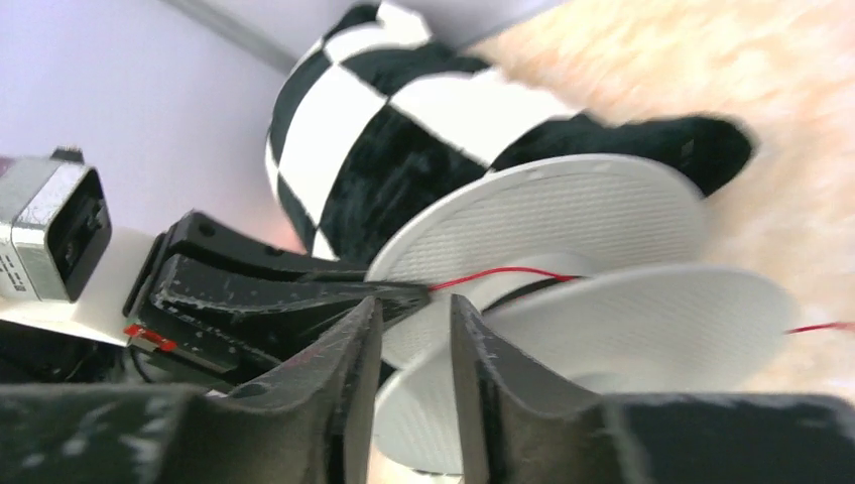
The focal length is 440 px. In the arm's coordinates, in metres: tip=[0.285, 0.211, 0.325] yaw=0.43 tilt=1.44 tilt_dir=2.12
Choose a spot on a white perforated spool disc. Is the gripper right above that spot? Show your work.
White perforated spool disc: at (610, 207)
Where the gripper would land: (684, 410)
Gap right in the picture ≈ 0.047 m (as if seen from straight overhead; perspective puts the point's pixel left of the landing spot)
Gap up in the picture ≈ 0.060 m
Picture right, in the arm's axes = (cos(yaw), sin(yaw)) = (cos(0.43), sin(0.43)) = (0.909, 0.417)
Picture up, in the arm's axes = (-sin(yaw), cos(yaw)) = (-0.417, 0.909)
Move = gap right · picture right + gap up · picture up = 0.047 · (0.909, 0.417) + 0.060 · (-0.417, 0.909) = (0.018, 0.074) m
New position = tip + move = (0.285, 0.211) + (0.018, 0.074) = (0.303, 0.285) m
Length of the move = √(0.018² + 0.074²) = 0.076 m
Lined up (within 0.02 m)? 0.076 ≥ 0.02, so no
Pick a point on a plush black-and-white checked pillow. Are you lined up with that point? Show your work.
Plush black-and-white checked pillow: at (404, 118)
Where the gripper would land: (684, 410)
Gap right in the picture ≈ -0.118 m
Gap up in the picture ≈ 0.250 m
Picture right, in the arm's axes = (cos(yaw), sin(yaw)) = (cos(0.43), sin(0.43)) = (0.909, 0.417)
Picture up, in the arm's axes = (-sin(yaw), cos(yaw)) = (-0.417, 0.909)
Move = gap right · picture right + gap up · picture up = -0.118 · (0.909, 0.417) + 0.250 · (-0.417, 0.909) = (-0.212, 0.178) m
New position = tip + move = (0.285, 0.211) + (-0.212, 0.178) = (0.073, 0.389) m
Length of the move = √((-0.212)² + 0.178²) = 0.277 m
Lined up (within 0.02 m)? 0.277 ≥ 0.02, so no
